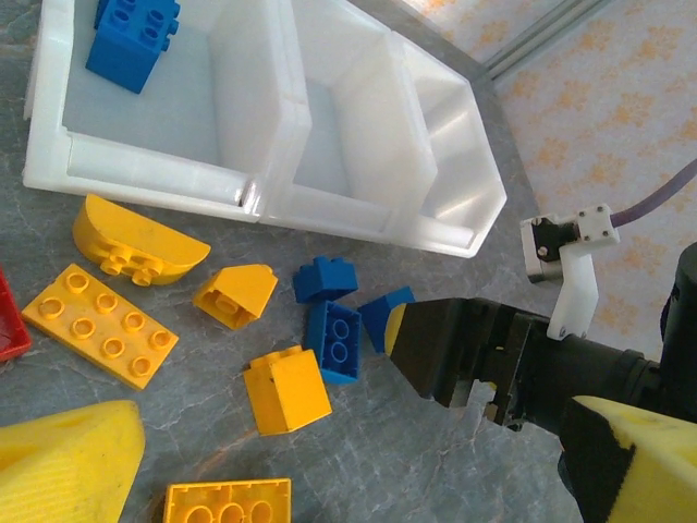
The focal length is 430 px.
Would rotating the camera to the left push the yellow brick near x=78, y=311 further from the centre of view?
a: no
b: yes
a: no
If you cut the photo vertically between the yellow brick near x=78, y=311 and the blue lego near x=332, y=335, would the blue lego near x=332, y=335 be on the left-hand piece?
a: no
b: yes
a: no
